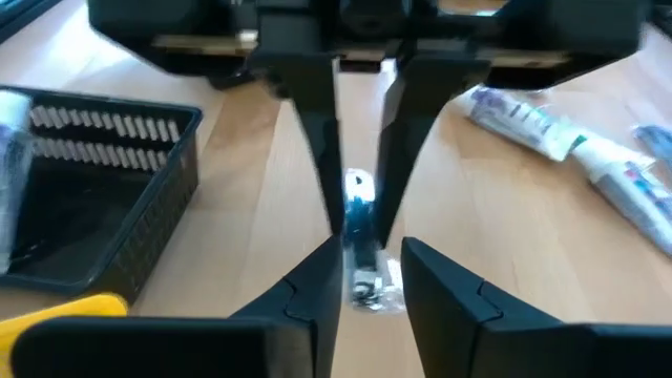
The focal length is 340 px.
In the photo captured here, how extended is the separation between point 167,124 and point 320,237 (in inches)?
4.40

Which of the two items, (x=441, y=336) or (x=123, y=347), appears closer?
(x=123, y=347)

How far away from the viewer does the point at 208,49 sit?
0.140 metres

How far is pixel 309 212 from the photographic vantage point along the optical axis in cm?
21.1

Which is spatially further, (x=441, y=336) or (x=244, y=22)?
(x=244, y=22)

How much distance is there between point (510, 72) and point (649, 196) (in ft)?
0.489

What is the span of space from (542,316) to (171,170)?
16.6 centimetres

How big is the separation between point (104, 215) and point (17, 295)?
55 millimetres

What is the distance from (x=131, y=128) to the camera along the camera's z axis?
20.2cm

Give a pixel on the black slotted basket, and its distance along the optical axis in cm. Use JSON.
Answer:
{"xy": [100, 194], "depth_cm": 21.4}

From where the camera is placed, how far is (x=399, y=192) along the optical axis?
0.451 feet

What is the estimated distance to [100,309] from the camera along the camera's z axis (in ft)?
0.370

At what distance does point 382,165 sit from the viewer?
138 mm

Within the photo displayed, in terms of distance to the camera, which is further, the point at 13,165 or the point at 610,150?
the point at 610,150

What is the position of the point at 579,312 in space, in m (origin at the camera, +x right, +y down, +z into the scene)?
(0.125, 0.062, 0.175)

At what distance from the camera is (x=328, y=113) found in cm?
13.6

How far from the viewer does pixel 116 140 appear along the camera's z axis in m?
0.209

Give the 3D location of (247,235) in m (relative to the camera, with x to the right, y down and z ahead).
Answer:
(-0.054, 0.025, 0.199)
